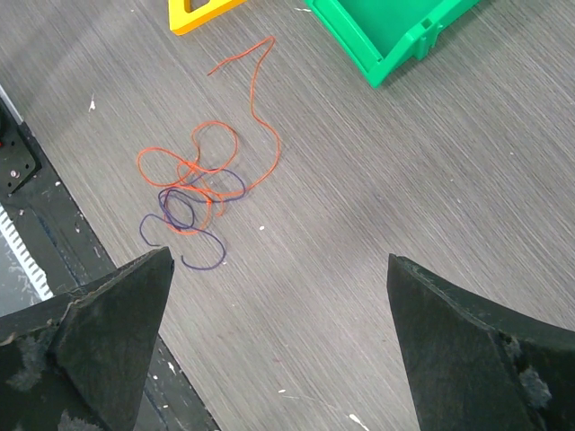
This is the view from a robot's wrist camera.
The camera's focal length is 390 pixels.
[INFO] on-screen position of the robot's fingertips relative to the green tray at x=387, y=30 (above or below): below
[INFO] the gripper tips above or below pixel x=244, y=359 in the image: above
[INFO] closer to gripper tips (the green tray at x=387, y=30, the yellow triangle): the green tray
